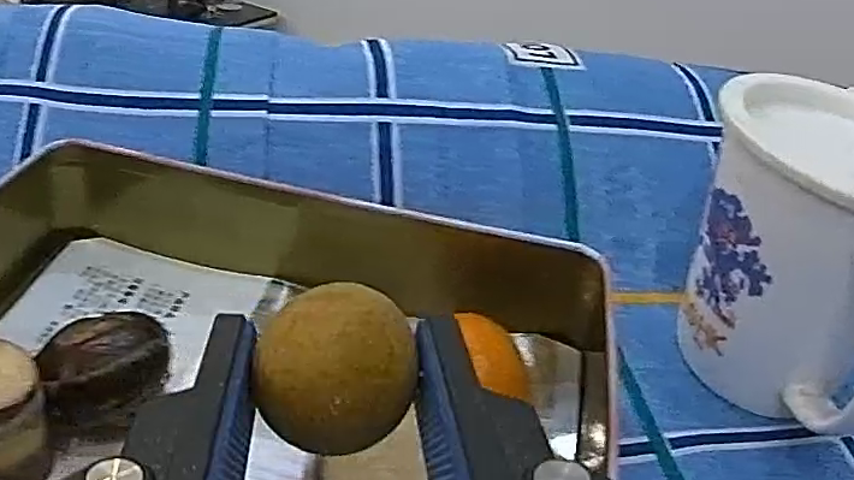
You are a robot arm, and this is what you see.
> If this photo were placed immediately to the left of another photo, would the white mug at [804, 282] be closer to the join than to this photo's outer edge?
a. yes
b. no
a
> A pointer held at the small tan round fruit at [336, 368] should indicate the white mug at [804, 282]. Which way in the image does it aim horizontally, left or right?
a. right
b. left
a
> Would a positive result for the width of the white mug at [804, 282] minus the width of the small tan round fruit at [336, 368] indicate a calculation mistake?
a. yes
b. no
b
